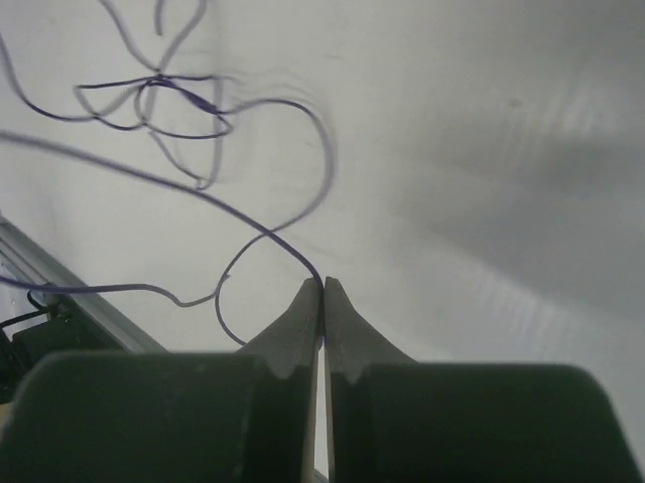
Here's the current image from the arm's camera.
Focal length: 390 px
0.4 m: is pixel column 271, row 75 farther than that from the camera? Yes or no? no
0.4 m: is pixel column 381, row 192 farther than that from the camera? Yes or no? no
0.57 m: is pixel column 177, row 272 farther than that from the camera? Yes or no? no
